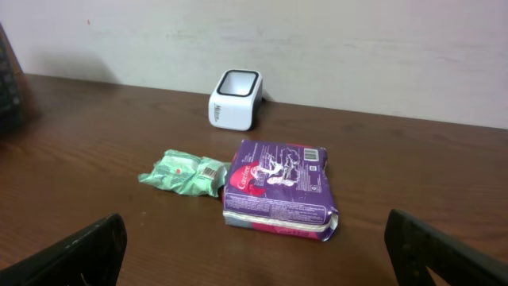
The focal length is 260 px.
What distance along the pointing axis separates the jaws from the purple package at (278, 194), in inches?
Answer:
That'd be 6.1 in.
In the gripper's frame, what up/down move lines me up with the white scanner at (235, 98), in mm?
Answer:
You'd move 54 mm down.
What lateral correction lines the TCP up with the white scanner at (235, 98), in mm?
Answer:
Something like 33 mm left.
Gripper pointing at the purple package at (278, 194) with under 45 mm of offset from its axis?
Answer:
No
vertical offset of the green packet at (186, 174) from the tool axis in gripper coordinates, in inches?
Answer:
It's 4.3 in down in the gripper's frame.
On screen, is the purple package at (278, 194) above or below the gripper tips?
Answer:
The purple package at (278, 194) appears above the gripper tips in the photo.
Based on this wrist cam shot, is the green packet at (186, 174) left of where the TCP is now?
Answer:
Yes
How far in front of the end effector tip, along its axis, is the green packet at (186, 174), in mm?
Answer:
218 mm along the approach axis.
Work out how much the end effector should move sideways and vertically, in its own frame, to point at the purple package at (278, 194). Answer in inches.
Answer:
You'd move 1.1 in right and 3.7 in down.
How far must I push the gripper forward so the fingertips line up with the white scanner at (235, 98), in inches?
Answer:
15.6 in forward.
